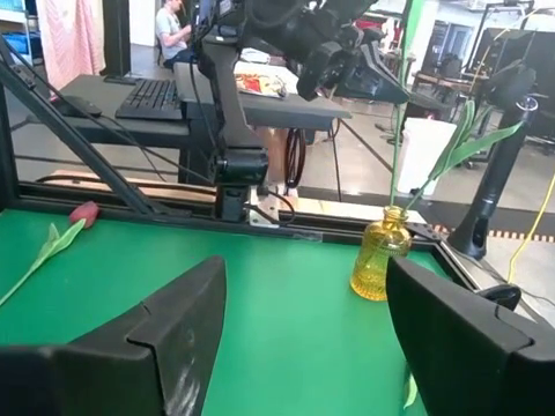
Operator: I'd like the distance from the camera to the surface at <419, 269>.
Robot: 9.4 cm.
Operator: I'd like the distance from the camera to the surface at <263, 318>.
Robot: 45.8 cm.
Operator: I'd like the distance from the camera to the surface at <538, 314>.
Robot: 202.6 cm.
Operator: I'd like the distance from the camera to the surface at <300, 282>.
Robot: 53.6 cm.
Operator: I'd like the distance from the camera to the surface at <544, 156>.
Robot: 530.7 cm.
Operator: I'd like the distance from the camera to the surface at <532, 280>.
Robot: 237.4 cm.
